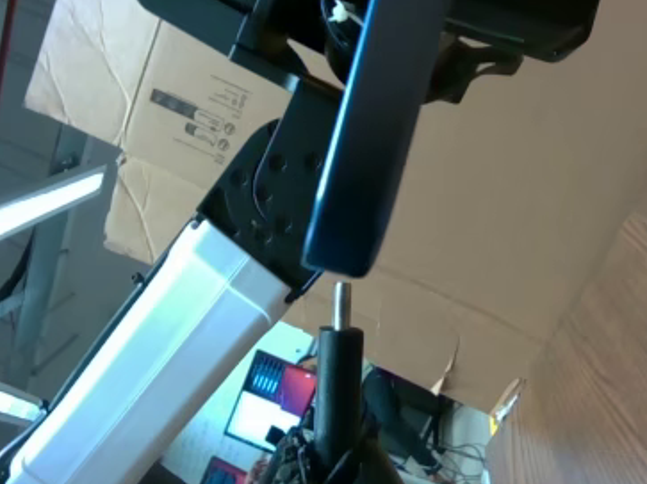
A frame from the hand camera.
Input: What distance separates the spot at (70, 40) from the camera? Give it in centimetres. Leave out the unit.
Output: 85.2
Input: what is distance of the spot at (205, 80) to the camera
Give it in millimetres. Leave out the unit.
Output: 822
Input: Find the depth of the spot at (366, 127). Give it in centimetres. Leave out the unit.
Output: 6.2
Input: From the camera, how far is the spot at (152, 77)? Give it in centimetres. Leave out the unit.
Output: 83.8
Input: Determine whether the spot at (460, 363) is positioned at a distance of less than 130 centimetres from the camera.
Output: yes
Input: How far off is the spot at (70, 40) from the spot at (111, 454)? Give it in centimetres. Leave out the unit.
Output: 74.1
